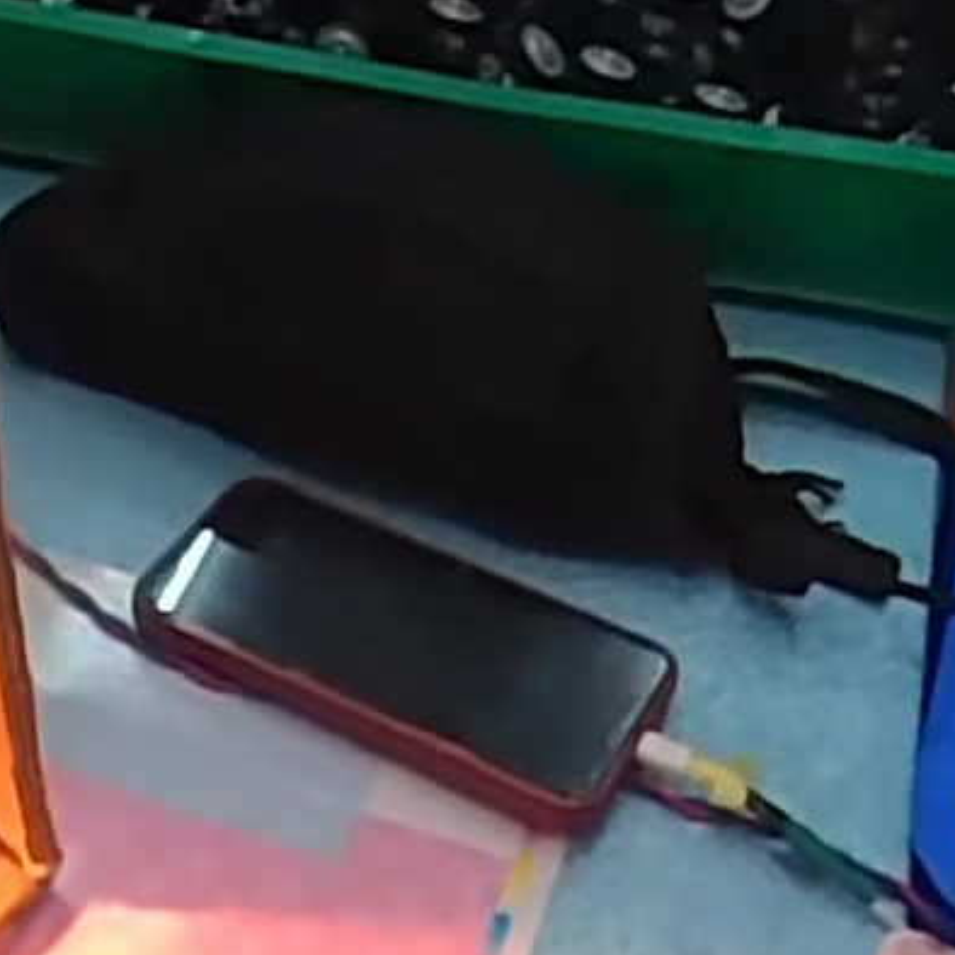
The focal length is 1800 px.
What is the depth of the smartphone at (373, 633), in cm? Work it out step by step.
Edges: (166, 548), (635, 762)
Physical span across the view ≈ 16.2 cm
Apparent span = sqrt((635 - 166)^2 + (762 - 548)^2) = 516 px
Depth = focal length * physical span / apparent span = 1800 * 16.2 / 516 = 56.5 cm
